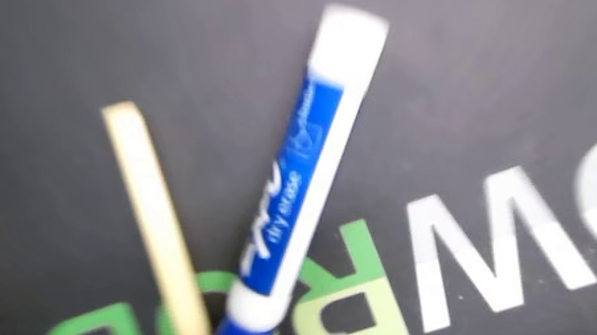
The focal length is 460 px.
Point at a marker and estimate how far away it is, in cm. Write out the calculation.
Pixel: (350, 36)
Edge pixels: (264, 186), (322, 206)
Apparent span = sqrt((322 - 264)^2 + (206 - 186)^2) = 61 px
Real span ≈ 1.7 cm
Distance from the camera = focal length * real span / apparent span = 460 * 1.7 / 61 = 12.8 cm
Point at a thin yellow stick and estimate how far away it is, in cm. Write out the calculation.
Pixel: (138, 162)
Edge pixels: (142, 235), (178, 224)
Apparent span = sqrt((178 - 142)^2 + (235 - 224)^2) = 38 px
Real span ≈ 1.1 cm
Distance from the camera = focal length * real span / apparent span = 460 * 1.1 / 38 = 13.3 cm
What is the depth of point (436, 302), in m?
0.14
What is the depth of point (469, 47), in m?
0.13
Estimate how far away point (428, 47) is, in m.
0.13
